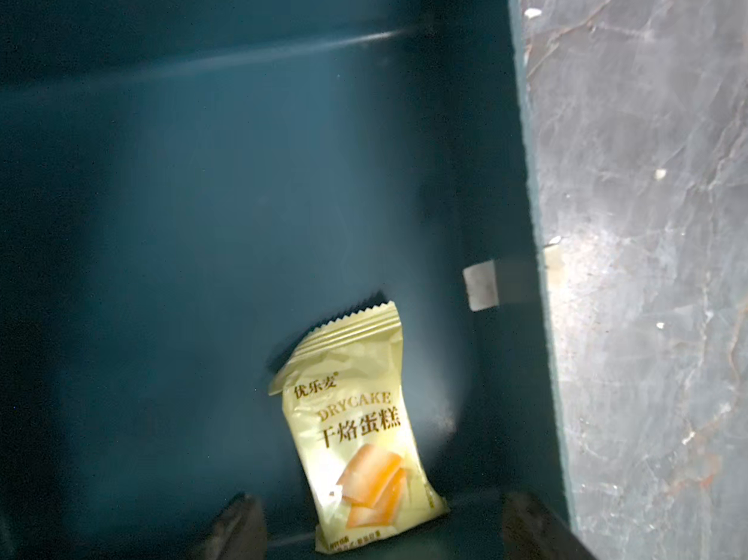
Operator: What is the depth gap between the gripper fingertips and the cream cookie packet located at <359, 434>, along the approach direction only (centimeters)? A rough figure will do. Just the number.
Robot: 5
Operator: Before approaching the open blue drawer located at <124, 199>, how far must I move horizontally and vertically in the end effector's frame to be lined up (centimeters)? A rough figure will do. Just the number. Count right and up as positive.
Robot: -9, 5
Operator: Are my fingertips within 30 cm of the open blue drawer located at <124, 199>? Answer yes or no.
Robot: Yes
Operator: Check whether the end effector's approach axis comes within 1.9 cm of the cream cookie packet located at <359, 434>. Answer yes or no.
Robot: No
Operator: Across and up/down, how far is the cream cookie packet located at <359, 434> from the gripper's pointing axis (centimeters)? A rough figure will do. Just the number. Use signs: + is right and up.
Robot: -1, -3
